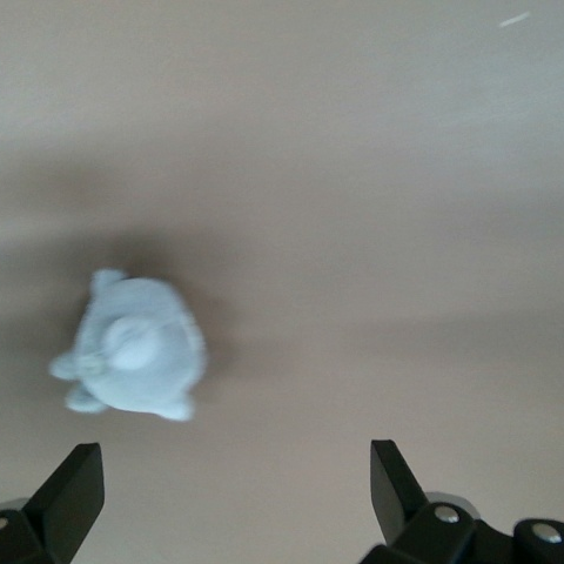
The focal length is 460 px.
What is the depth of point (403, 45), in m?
0.298
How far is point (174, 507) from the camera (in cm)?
39.4
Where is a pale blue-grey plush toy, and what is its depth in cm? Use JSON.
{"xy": [138, 357], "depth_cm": 30.1}
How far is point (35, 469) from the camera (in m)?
0.390
